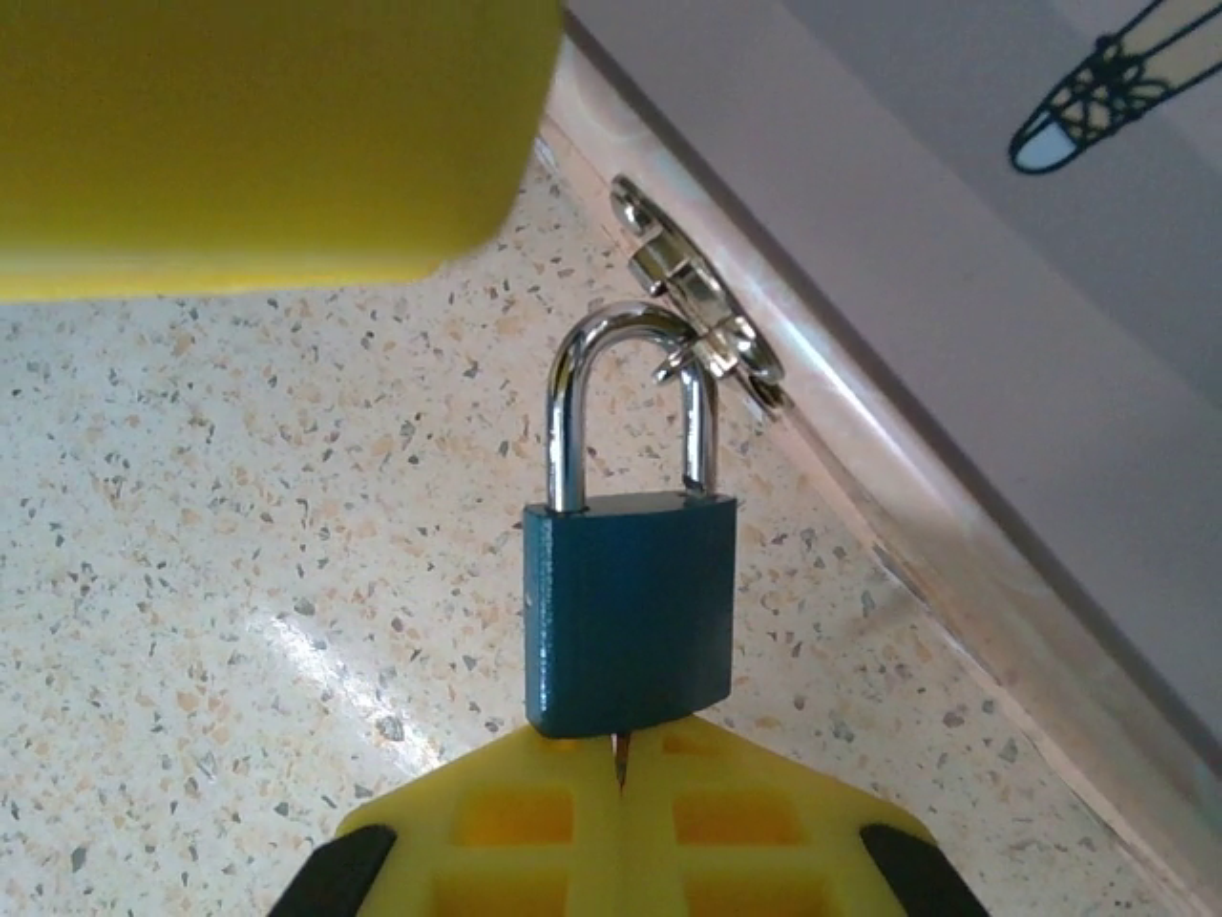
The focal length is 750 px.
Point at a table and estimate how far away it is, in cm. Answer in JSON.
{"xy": [231, 575], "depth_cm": 15.5}
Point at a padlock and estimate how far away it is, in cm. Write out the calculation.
Location: (631, 612)
Edge pixels: (524, 519), (736, 519)
Apparent span = 736 − 524 = 212 px
Real span ≈ 2.4 cm
Distance = focal length × real span ÷ apparent span = 750 × 2.4 ÷ 212 = 8.5 cm
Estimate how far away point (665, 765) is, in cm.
7.4
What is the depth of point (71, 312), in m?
0.169
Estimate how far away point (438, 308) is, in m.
0.152
